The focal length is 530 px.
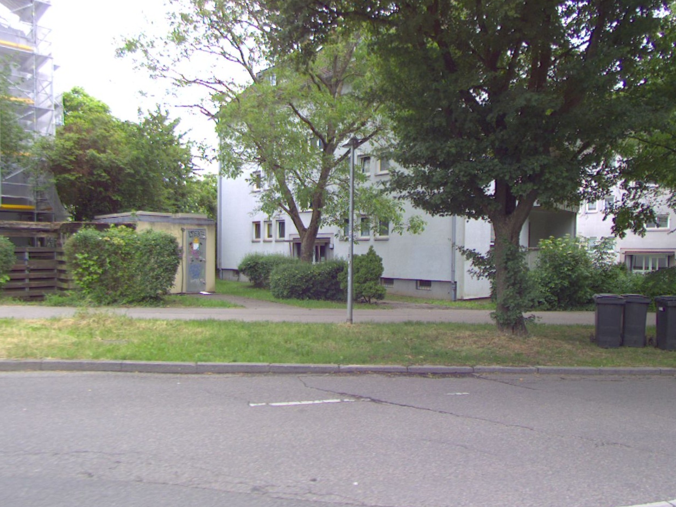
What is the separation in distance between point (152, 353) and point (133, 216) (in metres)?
11.2

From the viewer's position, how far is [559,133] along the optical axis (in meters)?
8.79

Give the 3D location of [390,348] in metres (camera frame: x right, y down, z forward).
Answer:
(0.81, 1.44, 8.44)

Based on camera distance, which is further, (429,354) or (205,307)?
(205,307)

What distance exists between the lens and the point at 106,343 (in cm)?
766

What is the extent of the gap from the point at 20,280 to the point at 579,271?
1894 cm

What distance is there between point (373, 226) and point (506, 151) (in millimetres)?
11268

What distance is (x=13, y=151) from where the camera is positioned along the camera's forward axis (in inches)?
664

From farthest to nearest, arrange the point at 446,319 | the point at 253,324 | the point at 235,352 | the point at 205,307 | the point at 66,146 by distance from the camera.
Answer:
the point at 66,146
the point at 205,307
the point at 446,319
the point at 253,324
the point at 235,352

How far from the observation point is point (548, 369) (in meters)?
7.98

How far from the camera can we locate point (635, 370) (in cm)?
822

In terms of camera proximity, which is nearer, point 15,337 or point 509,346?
point 15,337

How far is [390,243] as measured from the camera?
23204mm

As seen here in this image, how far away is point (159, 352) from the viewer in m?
7.53

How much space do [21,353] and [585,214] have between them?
3874cm

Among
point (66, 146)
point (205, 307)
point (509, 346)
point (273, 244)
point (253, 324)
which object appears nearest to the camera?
point (509, 346)

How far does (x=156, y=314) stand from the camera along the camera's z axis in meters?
11.0

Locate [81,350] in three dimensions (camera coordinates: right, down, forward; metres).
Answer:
(-3.52, 1.28, 7.14)

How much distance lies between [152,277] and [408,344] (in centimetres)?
863

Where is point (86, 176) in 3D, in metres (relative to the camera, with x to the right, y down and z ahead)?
(-9.93, -2.93, 20.72)

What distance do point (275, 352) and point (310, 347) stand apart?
22.4 inches

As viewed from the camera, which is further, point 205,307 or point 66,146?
point 66,146

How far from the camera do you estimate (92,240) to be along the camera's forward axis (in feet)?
46.0
